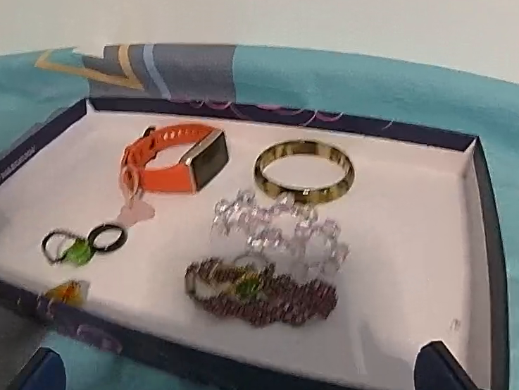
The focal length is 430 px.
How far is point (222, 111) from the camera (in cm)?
29.2
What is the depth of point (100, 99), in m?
0.325
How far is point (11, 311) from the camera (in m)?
0.196
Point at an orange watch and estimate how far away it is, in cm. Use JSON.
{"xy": [205, 158], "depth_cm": 25.8}
